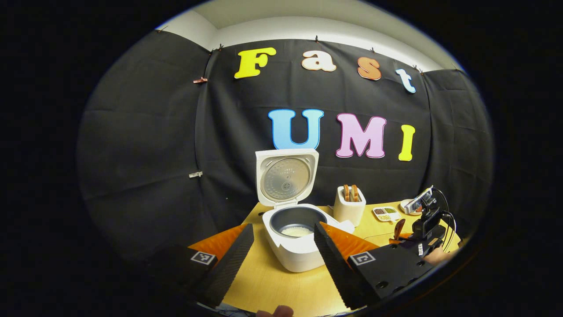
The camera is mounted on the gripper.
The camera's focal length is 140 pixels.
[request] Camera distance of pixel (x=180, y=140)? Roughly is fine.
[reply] The depth is 67 centimeters.
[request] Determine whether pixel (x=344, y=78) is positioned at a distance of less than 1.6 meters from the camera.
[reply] Yes
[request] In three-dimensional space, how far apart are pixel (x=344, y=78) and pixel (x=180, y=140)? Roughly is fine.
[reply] Roughly 111 centimeters.
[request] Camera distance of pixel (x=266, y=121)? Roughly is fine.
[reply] 81 centimeters, roughly.
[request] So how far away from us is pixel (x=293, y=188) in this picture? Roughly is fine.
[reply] 56 centimeters or so.
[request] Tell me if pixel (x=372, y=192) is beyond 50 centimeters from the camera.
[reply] Yes
